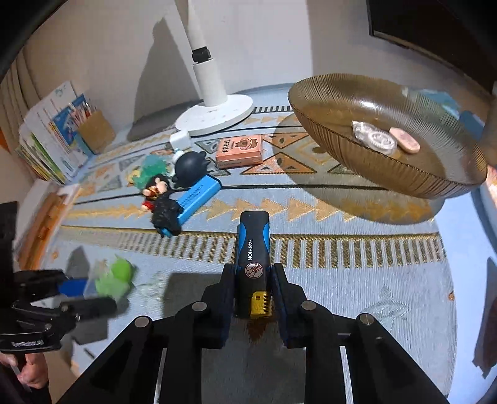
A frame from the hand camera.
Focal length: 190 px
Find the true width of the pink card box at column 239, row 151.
5.7 centimeters
